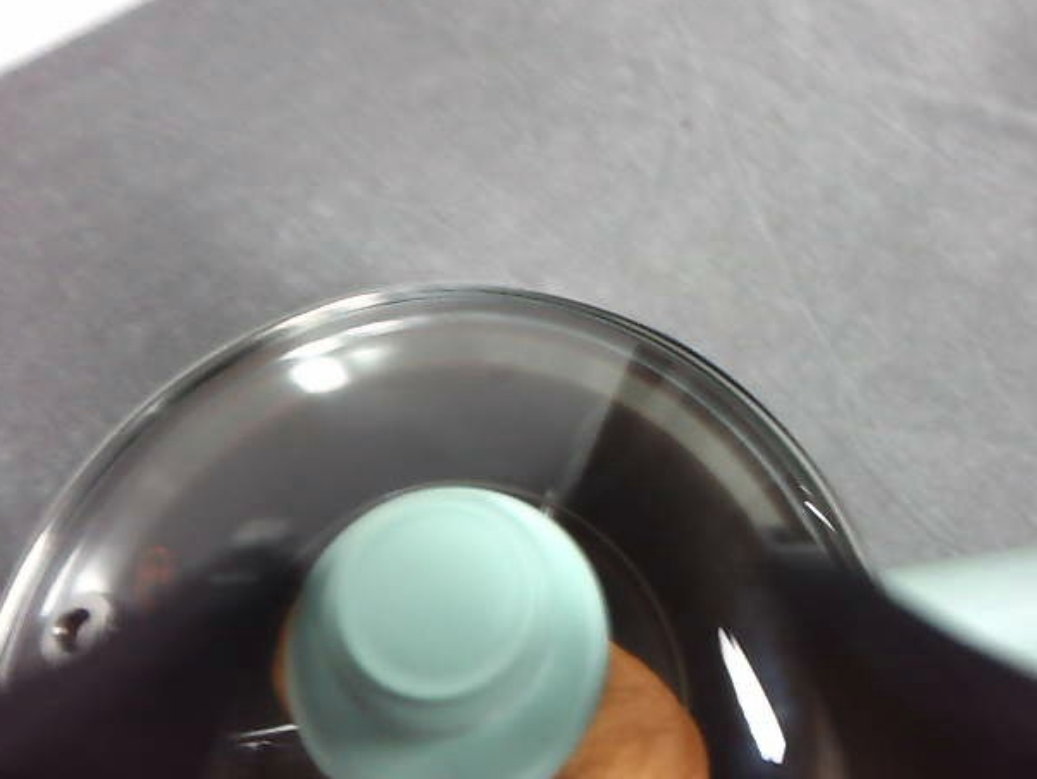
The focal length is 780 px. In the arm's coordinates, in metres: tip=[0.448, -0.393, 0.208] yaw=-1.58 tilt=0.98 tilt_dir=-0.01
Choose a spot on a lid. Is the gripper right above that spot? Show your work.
Lid: pixel (534, 398)
Spot straight below the gripper: (532, 554)
Error right in the image ≈ 0.001 m
Error up in the image ≈ 0.046 m
Image right, in the arm's axes = (cos(yaw), sin(yaw)) = (cos(-1.58), sin(-1.58)) = (-0.009, -1.000)
Image up, in the arm's axes = (-sin(yaw), cos(yaw)) = (1.000, -0.009)
Move = error right × image right + error up × image up = 0.001 × (-0.009, -1.000) + 0.046 × (1.000, -0.009) = (0.046, -0.001) m
New position = tip + move = (0.448, -0.393) + (0.046, -0.001) = (0.494, -0.394) m
Length of the move = √(0.046² + (-0.001)²) = 0.046 m
Lined up (within 0.02 m)? 0.046 ≥ 0.02, so no
